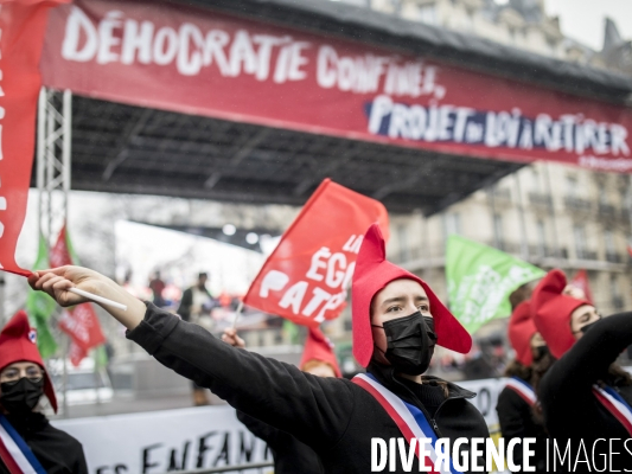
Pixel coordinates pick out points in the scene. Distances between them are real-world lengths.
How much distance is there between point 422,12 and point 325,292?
104ft

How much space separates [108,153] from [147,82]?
502cm

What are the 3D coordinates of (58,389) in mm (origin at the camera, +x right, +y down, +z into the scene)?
(-3035, 1798, 7320)

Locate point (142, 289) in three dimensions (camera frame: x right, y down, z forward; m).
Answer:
(-4.62, 1.41, 16.53)

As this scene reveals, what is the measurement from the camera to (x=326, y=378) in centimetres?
187

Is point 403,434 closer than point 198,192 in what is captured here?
Yes

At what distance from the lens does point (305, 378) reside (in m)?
1.77

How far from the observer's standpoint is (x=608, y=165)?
10.8 metres

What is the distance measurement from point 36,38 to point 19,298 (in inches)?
1123

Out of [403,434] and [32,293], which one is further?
[32,293]

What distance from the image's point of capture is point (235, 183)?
13672 mm

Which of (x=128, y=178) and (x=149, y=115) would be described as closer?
(x=149, y=115)

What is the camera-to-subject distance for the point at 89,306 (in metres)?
7.37

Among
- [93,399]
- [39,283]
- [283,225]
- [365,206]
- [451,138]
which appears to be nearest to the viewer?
[39,283]

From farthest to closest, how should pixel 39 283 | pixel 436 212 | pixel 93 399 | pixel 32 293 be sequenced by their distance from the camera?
pixel 436 212, pixel 93 399, pixel 32 293, pixel 39 283

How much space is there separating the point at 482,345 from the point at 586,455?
1894 centimetres

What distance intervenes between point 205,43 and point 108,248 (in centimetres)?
2303

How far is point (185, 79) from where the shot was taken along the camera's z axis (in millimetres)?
7387

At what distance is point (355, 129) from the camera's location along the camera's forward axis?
8564mm

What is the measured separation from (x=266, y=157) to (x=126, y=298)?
11.5 meters

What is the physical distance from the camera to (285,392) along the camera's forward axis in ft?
5.49

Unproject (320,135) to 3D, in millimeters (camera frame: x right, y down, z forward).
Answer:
(94, -1994, 12140)

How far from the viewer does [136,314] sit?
156 centimetres
